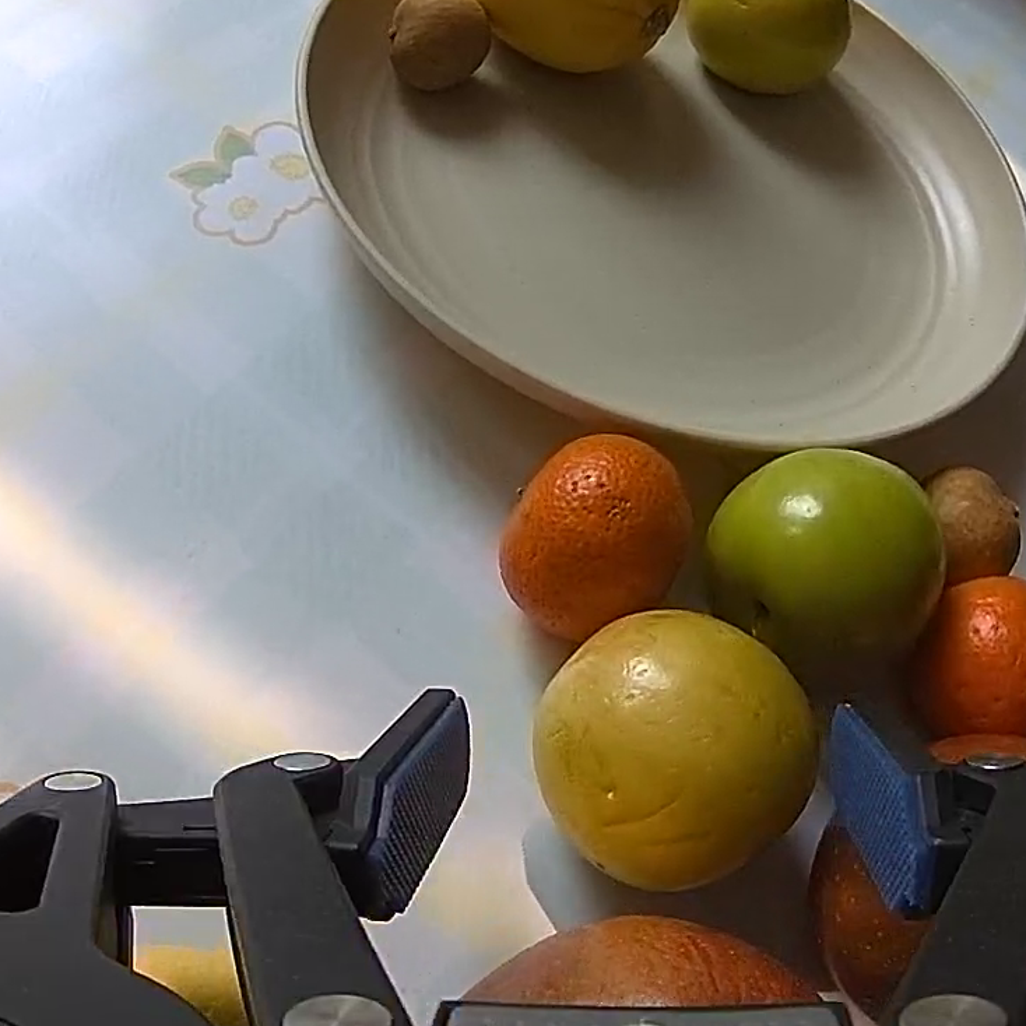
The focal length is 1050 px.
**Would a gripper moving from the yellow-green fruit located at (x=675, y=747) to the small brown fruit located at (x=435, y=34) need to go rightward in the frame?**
no

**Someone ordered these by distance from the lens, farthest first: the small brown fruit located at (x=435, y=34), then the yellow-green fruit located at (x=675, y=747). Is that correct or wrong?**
correct

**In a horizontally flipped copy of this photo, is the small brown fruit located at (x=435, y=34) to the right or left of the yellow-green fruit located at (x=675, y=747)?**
right

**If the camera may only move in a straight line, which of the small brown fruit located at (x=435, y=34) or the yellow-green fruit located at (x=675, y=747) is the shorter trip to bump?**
the yellow-green fruit

